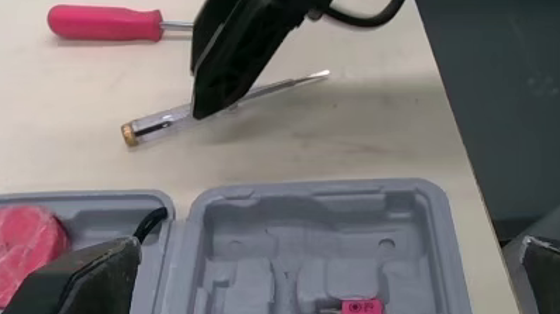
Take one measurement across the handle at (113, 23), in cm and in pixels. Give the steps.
True span ~ 8.2 cm
Edge pixels: (48, 21), (160, 26)
Span in pixels = sqrt((160 - 48)**2 + (26 - 21)**2) = 112 px
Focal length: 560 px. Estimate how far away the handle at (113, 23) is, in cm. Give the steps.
Depth = focal length * true span / span in pixels = 560 * 8.2 / 112 = 41.0 cm
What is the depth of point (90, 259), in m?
0.08
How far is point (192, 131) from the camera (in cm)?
32.6
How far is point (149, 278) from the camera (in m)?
0.24
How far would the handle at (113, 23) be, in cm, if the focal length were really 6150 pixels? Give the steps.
Depth = focal length * true span / span in pixels = 6150 * 8.2 / 112 = 450.3 cm
